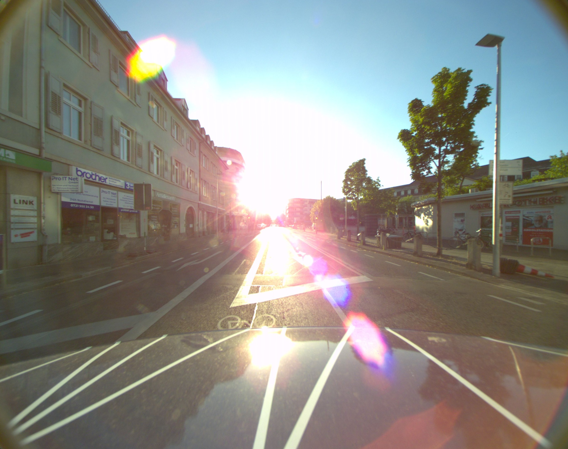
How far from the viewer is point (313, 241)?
62.1 ft

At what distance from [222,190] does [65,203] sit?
2440cm

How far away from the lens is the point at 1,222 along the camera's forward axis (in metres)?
6.18

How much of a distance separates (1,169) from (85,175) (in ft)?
8.83

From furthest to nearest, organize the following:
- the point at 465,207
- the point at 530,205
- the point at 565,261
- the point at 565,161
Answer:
the point at 565,161 → the point at 465,207 → the point at 530,205 → the point at 565,261

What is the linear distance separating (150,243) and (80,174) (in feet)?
19.4

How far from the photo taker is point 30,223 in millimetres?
6819

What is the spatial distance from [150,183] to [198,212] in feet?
28.5

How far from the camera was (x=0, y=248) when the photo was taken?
4.52 metres

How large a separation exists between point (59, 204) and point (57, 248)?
65.6 inches

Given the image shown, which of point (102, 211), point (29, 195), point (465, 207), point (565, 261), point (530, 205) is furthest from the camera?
point (465, 207)

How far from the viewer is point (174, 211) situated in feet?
57.9

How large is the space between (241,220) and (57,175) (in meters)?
45.6

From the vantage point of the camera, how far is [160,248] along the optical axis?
13160 mm

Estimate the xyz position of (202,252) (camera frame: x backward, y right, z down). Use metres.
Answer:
(-12.21, -5.08, 1.60)

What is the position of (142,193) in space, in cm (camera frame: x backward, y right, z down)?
(-939, -670, -157)

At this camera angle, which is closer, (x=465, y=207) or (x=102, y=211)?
(x=102, y=211)

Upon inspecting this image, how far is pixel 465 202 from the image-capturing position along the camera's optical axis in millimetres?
17018

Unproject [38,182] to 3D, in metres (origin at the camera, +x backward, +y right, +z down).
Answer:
(-7.04, -8.69, -1.55)

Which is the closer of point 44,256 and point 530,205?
point 44,256

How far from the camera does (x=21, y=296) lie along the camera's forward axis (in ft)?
14.9

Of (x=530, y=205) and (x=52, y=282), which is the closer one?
(x=52, y=282)

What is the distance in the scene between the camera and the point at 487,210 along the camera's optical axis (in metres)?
15.5
